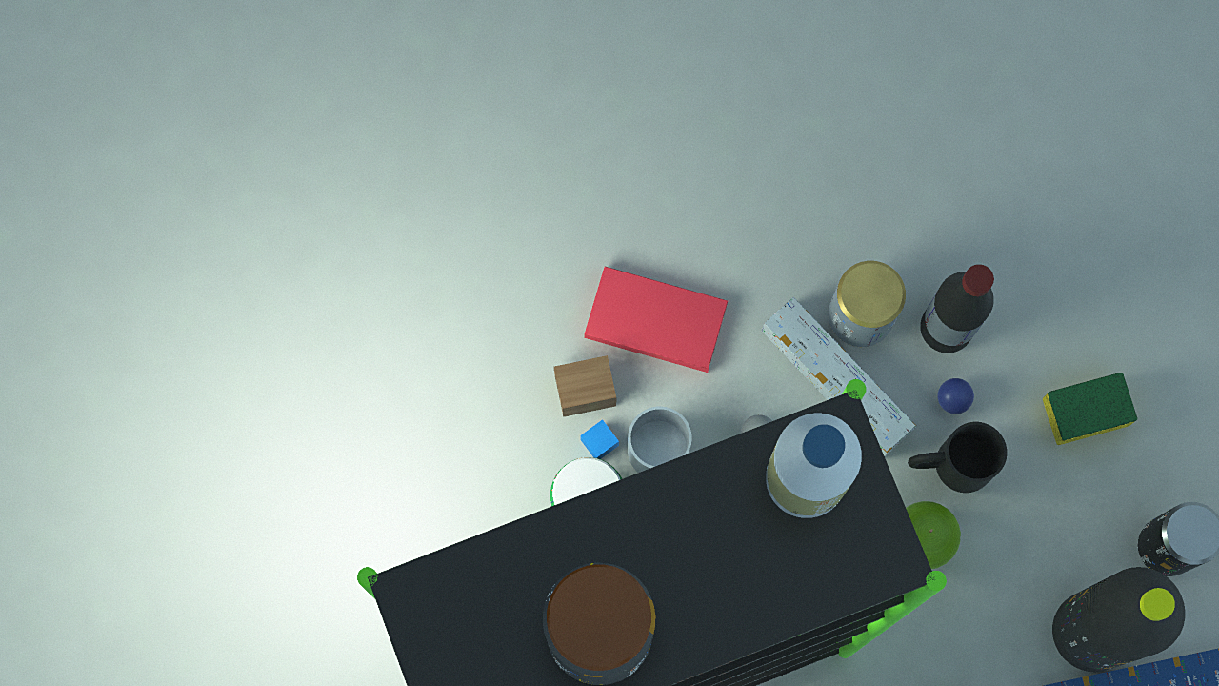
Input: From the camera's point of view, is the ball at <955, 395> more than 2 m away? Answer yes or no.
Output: Yes.
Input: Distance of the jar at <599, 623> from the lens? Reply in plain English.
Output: Around 1.67 m.
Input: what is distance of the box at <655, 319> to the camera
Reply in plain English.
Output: Its depth is about 2.56 m.
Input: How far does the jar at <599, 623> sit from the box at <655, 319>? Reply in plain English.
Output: I'd say 0.92 m.
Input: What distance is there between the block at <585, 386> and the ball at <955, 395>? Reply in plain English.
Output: Roughly 0.41 m.
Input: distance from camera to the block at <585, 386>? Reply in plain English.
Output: Looks like 2.51 m.
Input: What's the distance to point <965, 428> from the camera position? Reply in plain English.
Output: Somewhere near 2.49 m.
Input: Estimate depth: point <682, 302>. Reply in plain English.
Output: The depth is 2.56 m.
